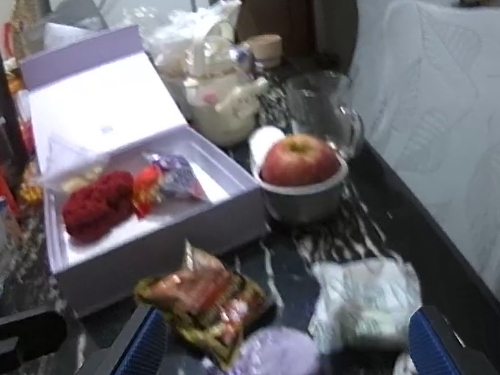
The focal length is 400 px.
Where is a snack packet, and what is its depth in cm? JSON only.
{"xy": [211, 304], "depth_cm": 30.6}
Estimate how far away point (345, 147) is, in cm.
50.6
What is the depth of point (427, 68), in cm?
57.7
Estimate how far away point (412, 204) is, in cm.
43.9
